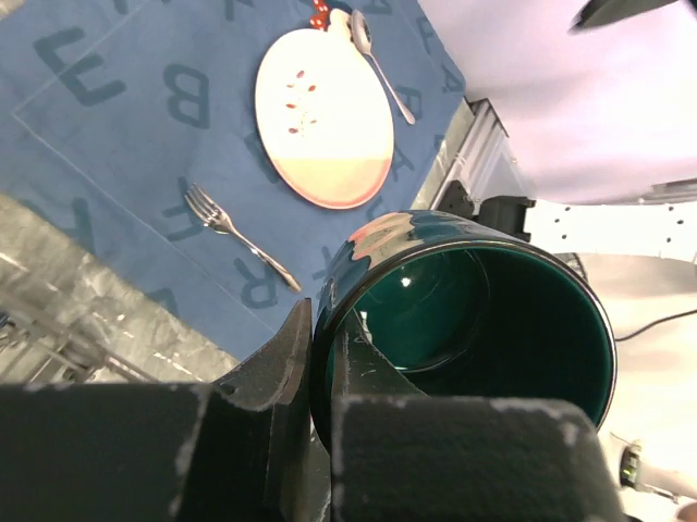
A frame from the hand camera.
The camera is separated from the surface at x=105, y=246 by 0.354 m.
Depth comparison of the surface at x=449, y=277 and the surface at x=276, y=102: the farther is the surface at x=276, y=102.
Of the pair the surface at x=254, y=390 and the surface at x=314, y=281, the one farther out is the surface at x=314, y=281.
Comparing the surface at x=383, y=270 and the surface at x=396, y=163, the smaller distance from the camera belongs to the surface at x=383, y=270.
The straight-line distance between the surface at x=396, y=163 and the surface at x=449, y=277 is 0.438 m.
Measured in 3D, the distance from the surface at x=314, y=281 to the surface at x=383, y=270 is 0.389 m.
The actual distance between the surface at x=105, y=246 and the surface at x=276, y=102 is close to 0.230 m.
